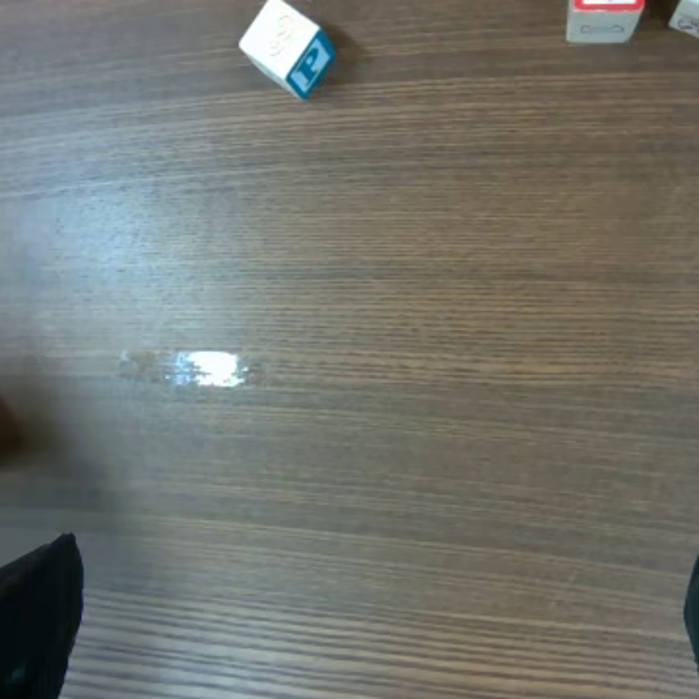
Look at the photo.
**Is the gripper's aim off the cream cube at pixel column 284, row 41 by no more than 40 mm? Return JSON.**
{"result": false}

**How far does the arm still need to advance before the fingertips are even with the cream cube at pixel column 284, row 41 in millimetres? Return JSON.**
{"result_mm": 264}

